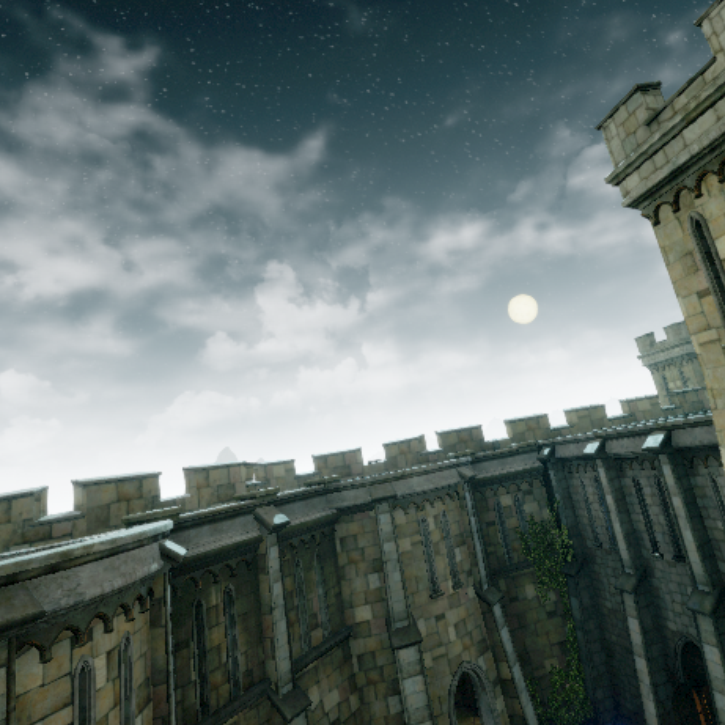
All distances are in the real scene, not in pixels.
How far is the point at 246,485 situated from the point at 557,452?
12781mm

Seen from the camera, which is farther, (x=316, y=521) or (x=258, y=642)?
(x=316, y=521)

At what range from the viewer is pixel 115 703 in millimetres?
9181

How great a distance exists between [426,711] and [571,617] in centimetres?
791

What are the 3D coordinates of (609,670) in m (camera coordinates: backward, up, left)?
(-19.94, -11.68, -9.54)

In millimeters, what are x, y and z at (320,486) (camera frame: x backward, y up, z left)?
(-17562, -4069, 1337)

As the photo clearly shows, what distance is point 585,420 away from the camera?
27.3 m

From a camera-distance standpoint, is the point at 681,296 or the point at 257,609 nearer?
the point at 681,296

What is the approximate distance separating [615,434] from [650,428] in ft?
5.89

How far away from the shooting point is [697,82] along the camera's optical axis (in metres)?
7.99

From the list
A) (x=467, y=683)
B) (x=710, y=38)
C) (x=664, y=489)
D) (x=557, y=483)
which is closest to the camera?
(x=710, y=38)

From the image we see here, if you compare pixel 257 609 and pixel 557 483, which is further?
pixel 557 483

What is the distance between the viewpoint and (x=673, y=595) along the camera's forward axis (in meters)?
16.4

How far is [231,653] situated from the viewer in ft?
45.6

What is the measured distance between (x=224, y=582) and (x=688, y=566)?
13818mm

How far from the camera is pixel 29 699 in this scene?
7.89 meters

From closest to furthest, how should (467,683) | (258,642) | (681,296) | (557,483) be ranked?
(681,296)
(258,642)
(557,483)
(467,683)

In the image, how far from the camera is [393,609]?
17.2 m

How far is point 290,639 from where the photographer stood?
1480 cm

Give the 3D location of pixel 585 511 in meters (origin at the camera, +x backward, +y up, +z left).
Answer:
(-20.42, -5.94, -9.09)

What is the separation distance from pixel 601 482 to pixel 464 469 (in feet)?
16.6

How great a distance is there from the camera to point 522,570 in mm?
21094

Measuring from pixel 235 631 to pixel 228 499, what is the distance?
5.79m
